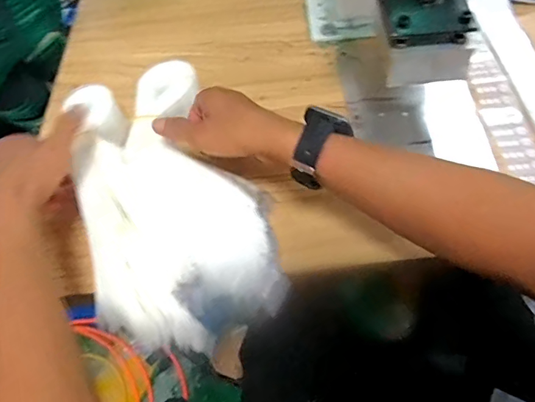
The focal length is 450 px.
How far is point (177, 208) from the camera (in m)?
0.435
